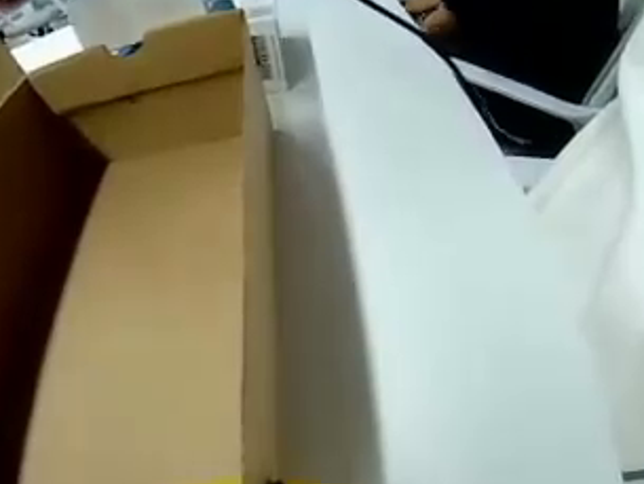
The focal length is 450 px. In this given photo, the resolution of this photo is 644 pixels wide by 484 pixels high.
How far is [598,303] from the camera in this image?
0.623 feet

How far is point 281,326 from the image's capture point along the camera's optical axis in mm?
199

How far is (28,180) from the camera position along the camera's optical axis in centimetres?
21.8

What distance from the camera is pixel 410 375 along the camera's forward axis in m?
0.179

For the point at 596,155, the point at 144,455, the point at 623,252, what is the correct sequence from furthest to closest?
the point at 596,155 > the point at 623,252 > the point at 144,455

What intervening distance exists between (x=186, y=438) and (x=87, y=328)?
82mm

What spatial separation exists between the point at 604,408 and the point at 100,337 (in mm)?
239

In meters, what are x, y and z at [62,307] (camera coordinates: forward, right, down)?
(0.205, -0.137, 0.033)

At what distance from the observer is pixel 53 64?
0.231m

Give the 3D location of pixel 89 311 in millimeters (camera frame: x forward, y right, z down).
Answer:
(202, -118, 34)

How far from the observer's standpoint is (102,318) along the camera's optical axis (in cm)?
19.9

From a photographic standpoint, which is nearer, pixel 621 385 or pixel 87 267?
pixel 621 385

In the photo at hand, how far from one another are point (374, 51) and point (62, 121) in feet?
0.883

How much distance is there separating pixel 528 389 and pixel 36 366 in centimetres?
23.2

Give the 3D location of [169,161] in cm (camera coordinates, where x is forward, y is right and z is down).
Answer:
(28.3, -10.0, -5.6)

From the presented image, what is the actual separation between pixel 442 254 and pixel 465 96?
162 millimetres

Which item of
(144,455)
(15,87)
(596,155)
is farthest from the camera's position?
(596,155)

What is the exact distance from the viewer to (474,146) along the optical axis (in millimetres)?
275

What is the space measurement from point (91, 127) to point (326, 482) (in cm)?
26.5

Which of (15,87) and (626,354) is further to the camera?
(15,87)

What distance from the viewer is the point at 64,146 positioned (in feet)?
0.853

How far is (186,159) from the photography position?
0.282m

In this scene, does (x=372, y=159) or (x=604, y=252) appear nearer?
(x=604, y=252)
